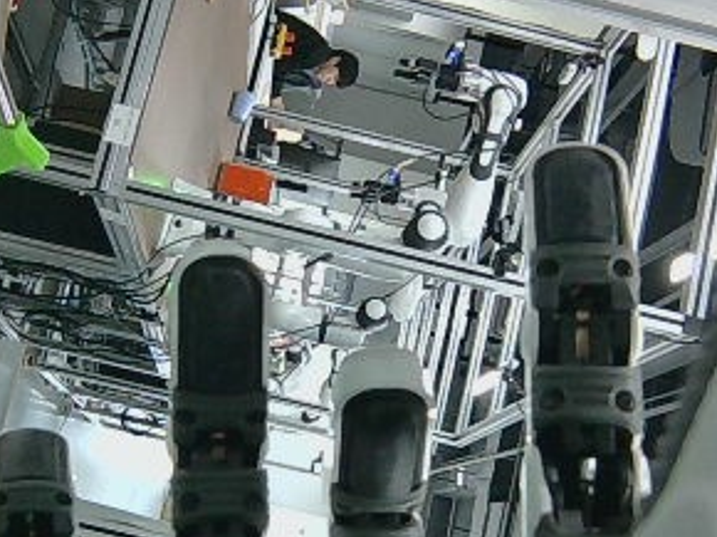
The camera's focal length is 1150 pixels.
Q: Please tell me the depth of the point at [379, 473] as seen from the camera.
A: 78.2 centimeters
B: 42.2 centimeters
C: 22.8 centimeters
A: C
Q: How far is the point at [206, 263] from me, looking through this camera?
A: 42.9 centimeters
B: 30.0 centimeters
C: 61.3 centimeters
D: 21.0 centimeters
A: D
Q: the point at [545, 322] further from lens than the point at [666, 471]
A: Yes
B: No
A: A
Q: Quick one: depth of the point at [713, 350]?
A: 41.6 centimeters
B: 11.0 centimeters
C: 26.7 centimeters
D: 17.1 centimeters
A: B
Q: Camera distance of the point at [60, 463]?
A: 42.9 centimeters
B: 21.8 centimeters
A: B
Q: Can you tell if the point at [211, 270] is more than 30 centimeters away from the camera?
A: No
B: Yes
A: A
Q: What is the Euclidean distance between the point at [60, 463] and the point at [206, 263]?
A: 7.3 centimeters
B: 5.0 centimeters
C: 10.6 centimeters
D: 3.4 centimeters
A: B
